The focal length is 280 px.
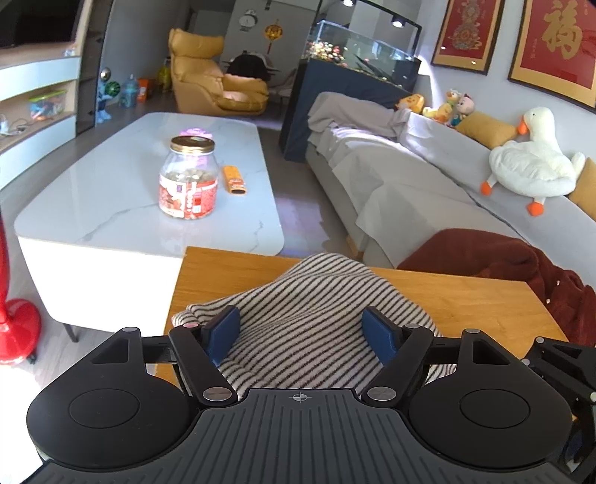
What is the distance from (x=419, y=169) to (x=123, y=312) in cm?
130.6

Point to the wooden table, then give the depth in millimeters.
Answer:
[231,271], 258 millimeters

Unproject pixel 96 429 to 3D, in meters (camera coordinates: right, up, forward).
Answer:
(-0.046, -0.041, 0.040)

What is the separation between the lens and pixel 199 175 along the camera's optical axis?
0.471 m

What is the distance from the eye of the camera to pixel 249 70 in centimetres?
289.0

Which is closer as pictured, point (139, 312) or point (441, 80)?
point (139, 312)

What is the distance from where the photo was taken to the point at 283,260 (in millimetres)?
290

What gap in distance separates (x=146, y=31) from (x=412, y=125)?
3655 mm

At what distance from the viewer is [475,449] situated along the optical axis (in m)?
0.037

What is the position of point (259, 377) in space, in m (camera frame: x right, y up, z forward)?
(-0.018, -0.060, 0.117)

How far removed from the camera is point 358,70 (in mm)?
1886

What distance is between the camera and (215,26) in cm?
422.7

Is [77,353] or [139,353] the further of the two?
[77,353]

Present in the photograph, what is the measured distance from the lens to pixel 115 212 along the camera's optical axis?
461 mm

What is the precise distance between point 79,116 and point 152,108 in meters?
1.354

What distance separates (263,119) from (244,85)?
56.95 inches

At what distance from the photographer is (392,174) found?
3.525 ft

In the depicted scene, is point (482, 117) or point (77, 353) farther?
point (482, 117)
